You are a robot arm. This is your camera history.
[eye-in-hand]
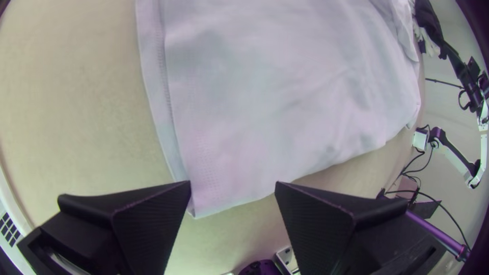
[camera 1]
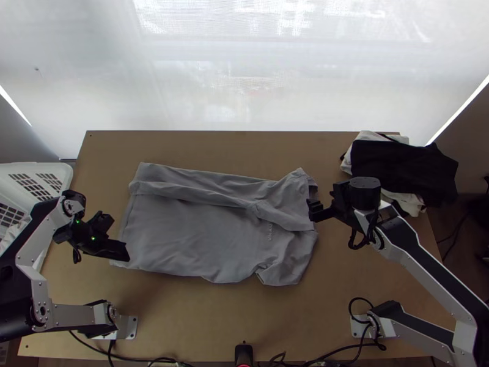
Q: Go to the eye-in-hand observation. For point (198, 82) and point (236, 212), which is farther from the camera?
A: point (236, 212)
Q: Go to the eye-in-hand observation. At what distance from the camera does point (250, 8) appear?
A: 0.109m
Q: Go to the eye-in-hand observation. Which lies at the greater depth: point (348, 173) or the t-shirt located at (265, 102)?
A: point (348, 173)
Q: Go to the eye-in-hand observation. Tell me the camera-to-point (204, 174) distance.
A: 0.131m
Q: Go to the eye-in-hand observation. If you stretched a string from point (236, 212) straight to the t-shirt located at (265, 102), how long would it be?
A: 0.102m
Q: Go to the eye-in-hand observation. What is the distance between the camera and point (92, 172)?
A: 0.102m
